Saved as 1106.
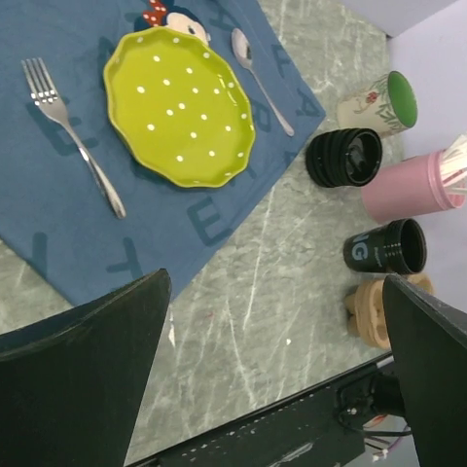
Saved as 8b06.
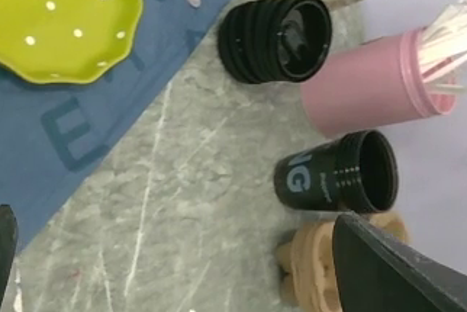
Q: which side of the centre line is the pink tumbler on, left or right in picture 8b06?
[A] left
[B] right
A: [B] right
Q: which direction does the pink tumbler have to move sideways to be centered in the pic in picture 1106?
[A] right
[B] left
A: [B] left
